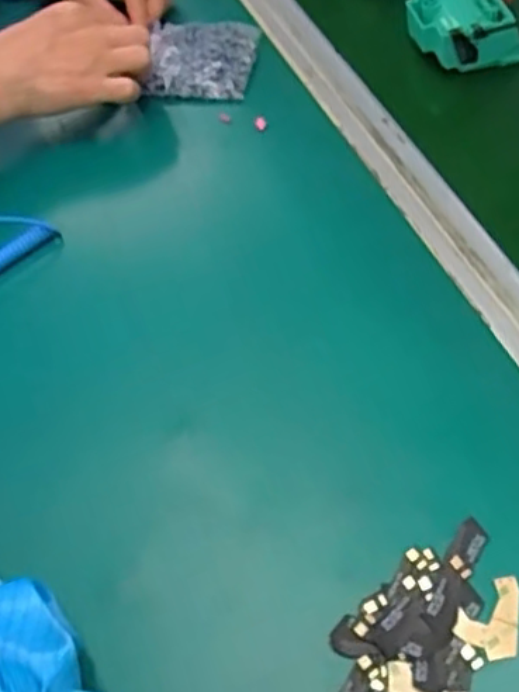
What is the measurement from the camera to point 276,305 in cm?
49.5

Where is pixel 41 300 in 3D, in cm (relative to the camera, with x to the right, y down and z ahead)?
(-13.7, -2.9, 52.7)

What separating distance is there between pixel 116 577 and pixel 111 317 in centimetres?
17.8

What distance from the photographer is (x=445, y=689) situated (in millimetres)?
344

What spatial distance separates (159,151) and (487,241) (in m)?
0.246

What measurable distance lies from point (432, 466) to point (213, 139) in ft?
0.976

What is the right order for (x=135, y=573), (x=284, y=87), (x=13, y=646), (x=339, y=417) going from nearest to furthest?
(x=13, y=646), (x=135, y=573), (x=339, y=417), (x=284, y=87)

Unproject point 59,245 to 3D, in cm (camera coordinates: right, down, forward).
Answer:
(-13.0, -6.6, 54.1)

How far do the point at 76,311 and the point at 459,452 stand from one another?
0.836 feet

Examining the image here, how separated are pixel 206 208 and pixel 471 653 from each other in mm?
328

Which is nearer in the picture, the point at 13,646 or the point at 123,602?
the point at 13,646

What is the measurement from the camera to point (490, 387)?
43.3 centimetres

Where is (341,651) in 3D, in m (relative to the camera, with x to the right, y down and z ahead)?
(0.036, 0.134, 0.358)

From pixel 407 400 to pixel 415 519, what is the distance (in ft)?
0.244

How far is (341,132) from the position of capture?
1.849 feet

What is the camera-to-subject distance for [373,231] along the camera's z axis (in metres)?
0.512

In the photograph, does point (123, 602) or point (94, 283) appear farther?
point (94, 283)

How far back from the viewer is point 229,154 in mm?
573

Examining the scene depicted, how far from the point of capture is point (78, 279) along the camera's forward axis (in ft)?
1.755

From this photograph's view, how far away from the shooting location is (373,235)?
51.0cm

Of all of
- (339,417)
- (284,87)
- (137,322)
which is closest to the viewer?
(339,417)

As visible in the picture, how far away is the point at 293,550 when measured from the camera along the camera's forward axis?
393 mm

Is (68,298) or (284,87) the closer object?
(68,298)
